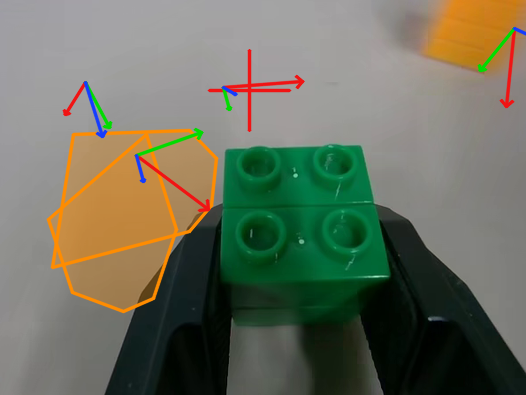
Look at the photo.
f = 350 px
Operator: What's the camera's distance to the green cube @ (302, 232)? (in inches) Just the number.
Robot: 2.8
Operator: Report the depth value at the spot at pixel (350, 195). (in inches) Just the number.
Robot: 3.0
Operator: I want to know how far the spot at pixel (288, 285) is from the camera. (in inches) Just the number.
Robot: 2.7
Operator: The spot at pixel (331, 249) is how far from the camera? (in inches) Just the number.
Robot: 2.6
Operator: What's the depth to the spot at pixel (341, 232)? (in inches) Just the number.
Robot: 2.9
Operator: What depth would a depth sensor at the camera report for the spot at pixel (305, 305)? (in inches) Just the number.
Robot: 3.1
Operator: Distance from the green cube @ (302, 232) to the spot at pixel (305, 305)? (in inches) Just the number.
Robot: 0.7
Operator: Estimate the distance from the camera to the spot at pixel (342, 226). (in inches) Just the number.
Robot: 2.9
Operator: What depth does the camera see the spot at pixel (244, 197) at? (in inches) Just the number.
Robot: 3.0
